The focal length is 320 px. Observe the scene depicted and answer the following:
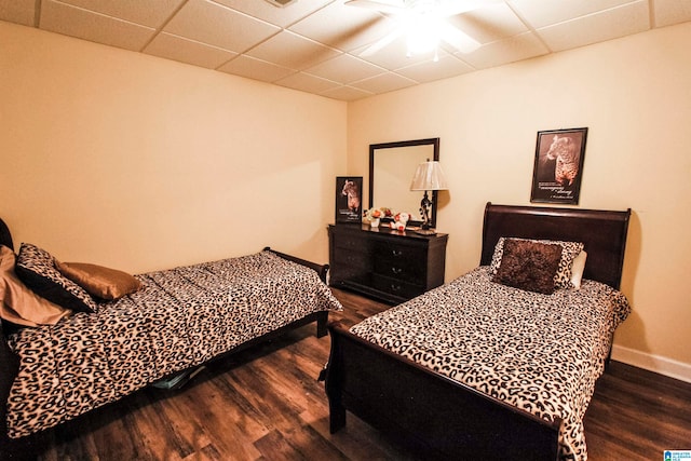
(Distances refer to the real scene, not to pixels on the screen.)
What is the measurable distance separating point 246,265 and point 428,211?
2019 mm

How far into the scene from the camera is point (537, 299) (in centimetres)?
220

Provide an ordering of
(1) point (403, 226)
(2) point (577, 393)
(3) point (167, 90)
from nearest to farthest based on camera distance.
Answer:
1. (2) point (577, 393)
2. (3) point (167, 90)
3. (1) point (403, 226)

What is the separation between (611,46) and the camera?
2.38 m

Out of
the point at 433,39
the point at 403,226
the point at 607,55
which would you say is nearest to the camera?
the point at 433,39

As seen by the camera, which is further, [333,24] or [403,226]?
[403,226]

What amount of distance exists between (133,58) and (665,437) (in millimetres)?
4455

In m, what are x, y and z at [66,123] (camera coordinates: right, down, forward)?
(-2.09, -0.80, 2.38)

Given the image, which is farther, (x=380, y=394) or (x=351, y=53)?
(x=351, y=53)

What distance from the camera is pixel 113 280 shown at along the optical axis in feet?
7.07

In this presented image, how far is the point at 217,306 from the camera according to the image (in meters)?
2.24

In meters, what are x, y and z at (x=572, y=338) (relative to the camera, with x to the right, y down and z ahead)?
(1.20, 0.57, 1.68)

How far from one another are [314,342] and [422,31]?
2.51 m

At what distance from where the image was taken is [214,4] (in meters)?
1.93

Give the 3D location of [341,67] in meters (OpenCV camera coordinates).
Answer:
(-0.04, -1.52, 2.97)

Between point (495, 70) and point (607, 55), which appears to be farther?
point (495, 70)

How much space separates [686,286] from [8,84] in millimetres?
4909

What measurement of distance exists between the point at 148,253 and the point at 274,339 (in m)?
1.37

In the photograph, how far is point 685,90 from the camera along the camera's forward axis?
216 centimetres

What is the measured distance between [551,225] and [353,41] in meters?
2.20

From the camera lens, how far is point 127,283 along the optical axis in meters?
2.24

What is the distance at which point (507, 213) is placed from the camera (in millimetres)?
2959

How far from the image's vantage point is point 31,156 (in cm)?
227
